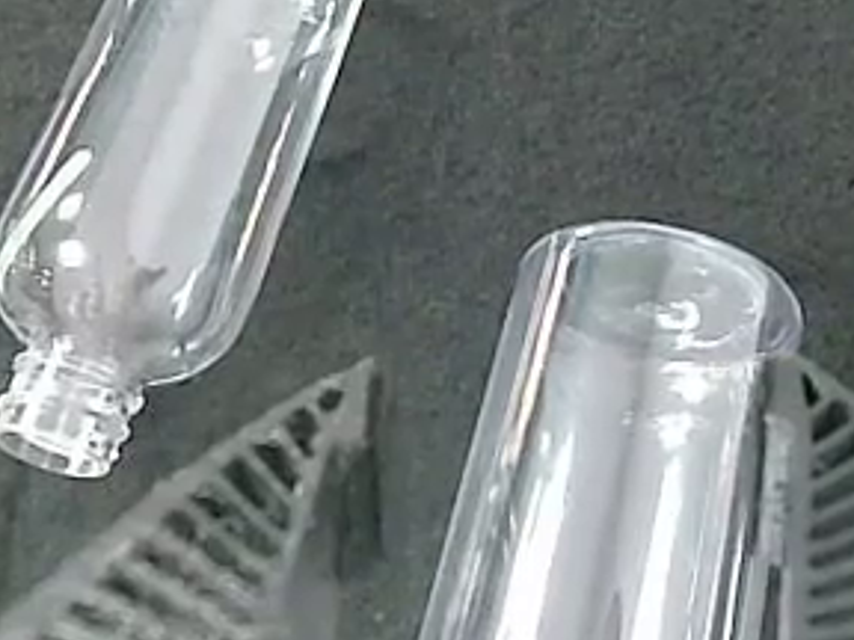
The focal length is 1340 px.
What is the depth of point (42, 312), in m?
0.199
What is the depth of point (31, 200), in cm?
20.6
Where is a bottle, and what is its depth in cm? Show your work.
Pixel: (197, 93)
Endpoints: (56, 108), (284, 215)
Apparent size = √((284 − 56)² + (215 − 108)²) = 252 px
Real size ≈ 4.1 cm
Depth = focal length × real size / apparent size = 1340 × 4.1 / 252 = 21.8 cm
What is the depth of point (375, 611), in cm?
19.1
